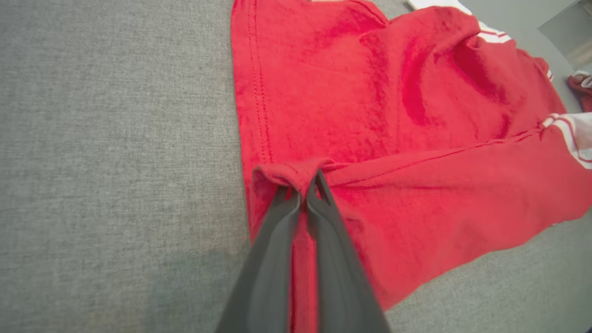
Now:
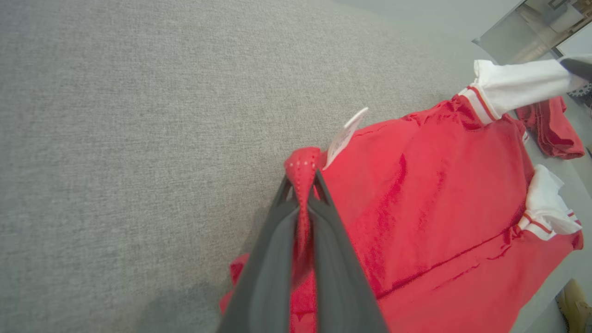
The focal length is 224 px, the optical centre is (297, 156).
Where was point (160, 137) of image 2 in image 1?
[218, 93]
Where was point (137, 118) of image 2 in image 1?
[196, 71]
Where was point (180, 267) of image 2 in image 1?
[235, 230]
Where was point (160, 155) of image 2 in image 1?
[218, 112]
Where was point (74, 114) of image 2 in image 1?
[133, 61]
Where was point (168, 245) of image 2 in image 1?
[224, 206]
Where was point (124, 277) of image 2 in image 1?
[179, 234]
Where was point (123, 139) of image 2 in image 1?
[181, 91]
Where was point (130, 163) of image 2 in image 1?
[188, 117]
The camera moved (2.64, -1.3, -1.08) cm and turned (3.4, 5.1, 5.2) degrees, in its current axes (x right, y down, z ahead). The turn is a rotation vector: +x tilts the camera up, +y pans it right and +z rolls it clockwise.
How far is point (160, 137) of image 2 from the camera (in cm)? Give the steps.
In image 1: (218, 93)
Lens distortion: small
With the camera's turn undone = (218, 93) rotated by (-3.4, -5.1, -5.2) degrees = (191, 114)
Parallax in x = 191 - 160 = 31 px
Pixels from centre = 191 - 297 = -106 px
Depth = (focal length · move right - pixels from centre · move ahead) / parallax = (224 · 2.64 - (-106) · (-1.08)) / 31 = (591.36 - 114.48) / 31 = 476.88 / 31 = 15.4 cm
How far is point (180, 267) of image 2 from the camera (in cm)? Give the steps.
In image 1: (235, 230)
Lens distortion: small
With the camera's turn undone = (235, 230) rotated by (-3.4, -5.1, -5.2) degrees = (219, 254)
Parallax in x = 219 - 180 = 39 px
Pixels from centre = 219 - 297 = -78 px
Depth = (focal length · move right - pixels from centre · move ahead) / parallax = (224 · 2.64 - (-78) · (-1.08)) / 39 = (591.36 - 84.24) / 39 = 507.12 / 39 = 13.0 cm
